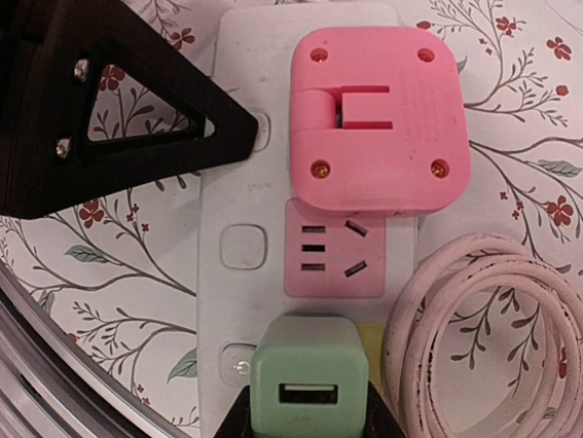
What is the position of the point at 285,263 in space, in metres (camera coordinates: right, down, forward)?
(-0.002, 0.015, 0.116)

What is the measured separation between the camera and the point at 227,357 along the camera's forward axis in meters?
0.115

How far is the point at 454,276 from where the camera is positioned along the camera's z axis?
0.370ft

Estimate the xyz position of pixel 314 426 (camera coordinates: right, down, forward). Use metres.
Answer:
(0.005, 0.046, 0.069)

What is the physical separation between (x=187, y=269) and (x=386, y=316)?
0.089 meters

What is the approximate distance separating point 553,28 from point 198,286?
23.0 cm

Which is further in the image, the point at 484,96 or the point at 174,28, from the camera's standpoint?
the point at 174,28

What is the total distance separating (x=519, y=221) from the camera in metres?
0.136

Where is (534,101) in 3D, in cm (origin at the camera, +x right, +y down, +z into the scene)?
(12.2, -6.0, 14.0)

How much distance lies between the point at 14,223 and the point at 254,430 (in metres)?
0.195

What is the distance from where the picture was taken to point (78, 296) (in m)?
0.158

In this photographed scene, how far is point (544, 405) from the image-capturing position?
113 millimetres

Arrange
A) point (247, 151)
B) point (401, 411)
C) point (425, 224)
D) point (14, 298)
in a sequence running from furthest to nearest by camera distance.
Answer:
point (14, 298) → point (425, 224) → point (247, 151) → point (401, 411)

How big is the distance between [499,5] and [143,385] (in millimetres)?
277

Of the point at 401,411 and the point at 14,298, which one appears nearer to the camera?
the point at 401,411

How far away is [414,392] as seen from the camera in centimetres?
9.3

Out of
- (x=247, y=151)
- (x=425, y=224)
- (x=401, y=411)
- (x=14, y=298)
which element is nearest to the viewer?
(x=401, y=411)

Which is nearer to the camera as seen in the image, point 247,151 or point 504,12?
point 247,151

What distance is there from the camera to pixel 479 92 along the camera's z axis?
145 mm

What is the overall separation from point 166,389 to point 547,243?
0.632 feet

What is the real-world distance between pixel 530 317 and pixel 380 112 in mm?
116

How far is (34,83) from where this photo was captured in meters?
0.065

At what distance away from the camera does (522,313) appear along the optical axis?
0.430ft
